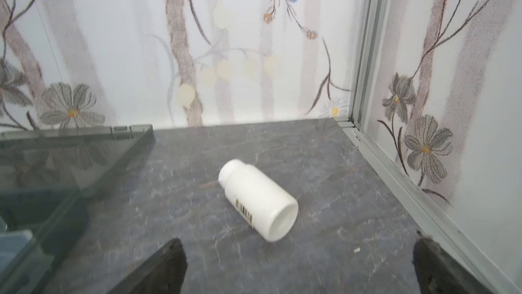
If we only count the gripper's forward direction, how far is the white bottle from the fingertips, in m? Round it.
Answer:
About 0.13 m.
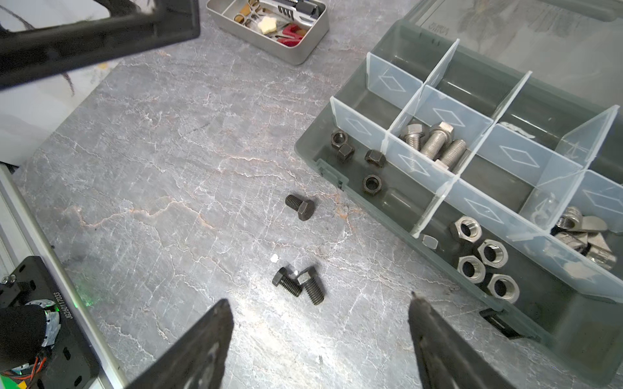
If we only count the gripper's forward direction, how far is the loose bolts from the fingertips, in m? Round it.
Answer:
About 0.15 m.
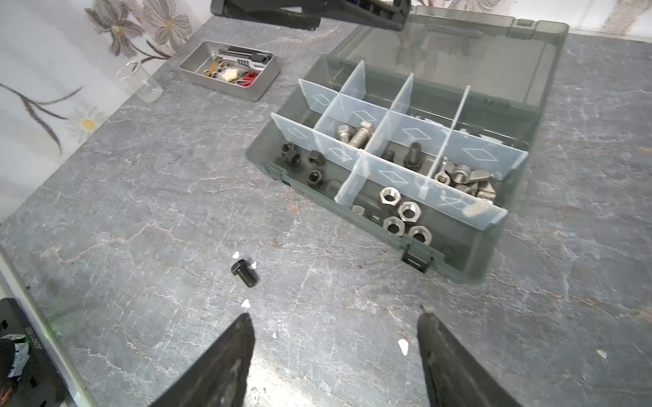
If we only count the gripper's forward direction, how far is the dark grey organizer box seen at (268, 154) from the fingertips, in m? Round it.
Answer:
About 0.26 m.
